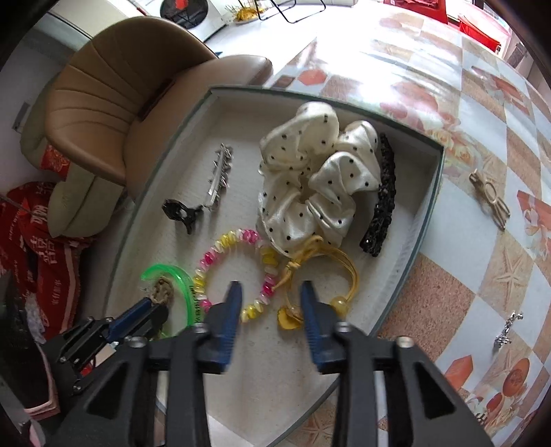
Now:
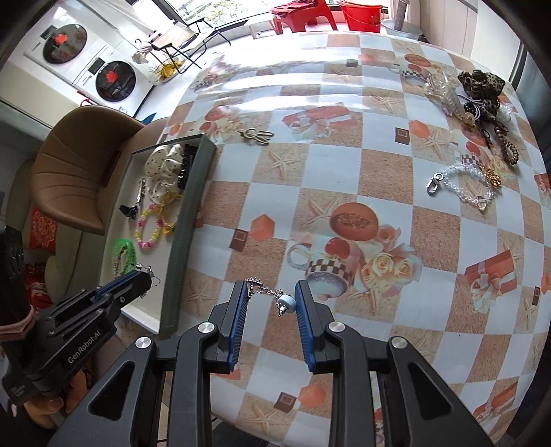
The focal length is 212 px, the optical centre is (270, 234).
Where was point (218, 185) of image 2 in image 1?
[428, 269]
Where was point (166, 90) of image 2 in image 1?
[240, 33]
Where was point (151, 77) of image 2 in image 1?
[225, 16]
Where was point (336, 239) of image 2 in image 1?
[498, 394]
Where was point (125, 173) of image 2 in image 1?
[188, 123]
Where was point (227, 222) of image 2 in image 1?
hidden
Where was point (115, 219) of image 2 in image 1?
[147, 213]
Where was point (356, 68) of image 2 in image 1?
out of view
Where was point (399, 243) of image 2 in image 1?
out of view
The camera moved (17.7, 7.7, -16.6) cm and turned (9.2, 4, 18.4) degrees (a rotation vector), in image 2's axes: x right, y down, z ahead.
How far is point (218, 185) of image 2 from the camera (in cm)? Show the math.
In image 1: (428, 269)
Lens distortion: too large to triangulate
Depth: about 28.5 cm
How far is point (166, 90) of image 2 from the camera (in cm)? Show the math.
In image 1: (240, 33)
Lens distortion: too large to triangulate
Depth: about 156.6 cm
